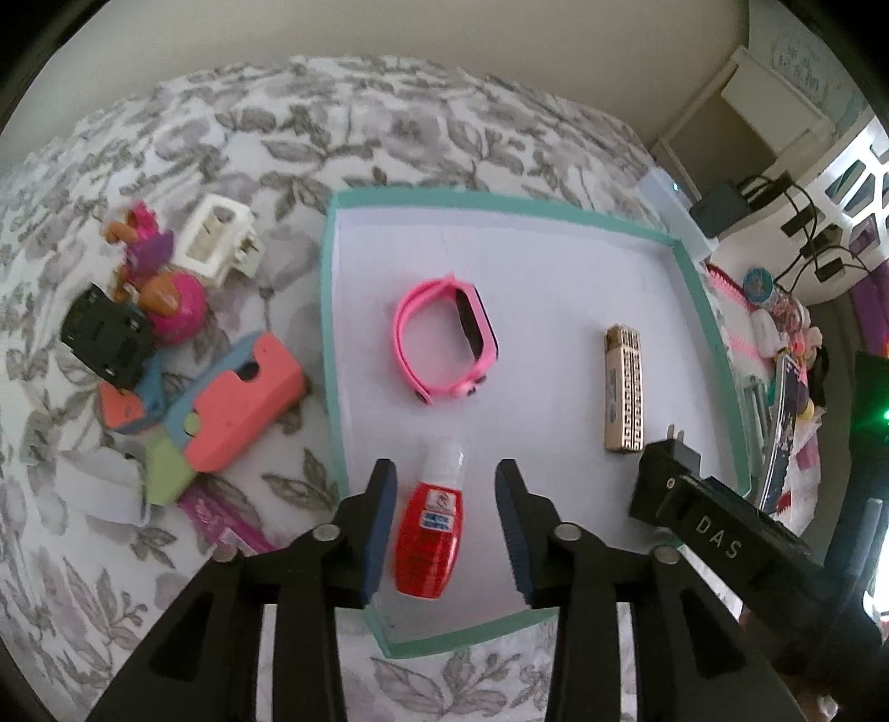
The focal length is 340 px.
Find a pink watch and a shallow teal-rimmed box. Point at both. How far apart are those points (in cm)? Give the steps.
Pink watch: pixel (473, 319), depth ~ 16.8 cm
Shallow teal-rimmed box: pixel (362, 196), depth ~ 16.7 cm
Difference in the image plane ~ 9.4 cm
Depth difference = 16.8 - 16.7 = 0.1 cm
Total distance = sqrt(difference in the image plane**2 + depth difference**2) = sqrt(9.4**2 + 0.1**2) = 9.4 cm
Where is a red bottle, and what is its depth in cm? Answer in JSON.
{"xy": [427, 547], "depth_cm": 13.2}
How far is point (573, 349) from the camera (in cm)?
20.2
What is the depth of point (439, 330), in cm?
18.3
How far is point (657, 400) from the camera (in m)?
0.211
